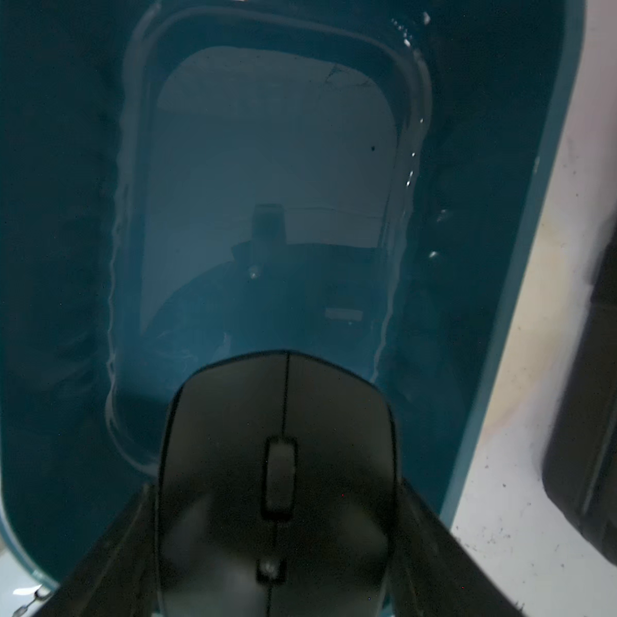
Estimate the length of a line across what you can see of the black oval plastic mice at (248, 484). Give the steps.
Physical size ~ 5.4 cm
Edge pixels: (159, 484), (396, 484)
Size in pixels = 396 - 159 = 237 px
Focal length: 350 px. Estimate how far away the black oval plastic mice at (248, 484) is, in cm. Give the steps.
Distance = focal length * physical size / size in pixels = 350 * 5.4 / 237 = 8.0 cm
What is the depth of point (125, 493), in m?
0.163
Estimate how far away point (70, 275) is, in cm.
13.9
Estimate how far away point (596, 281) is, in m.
0.161
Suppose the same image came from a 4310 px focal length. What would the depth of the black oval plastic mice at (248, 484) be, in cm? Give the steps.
Distance = focal length * physical size / size in pixels = 4310 * 5.4 / 237 = 98.2 cm
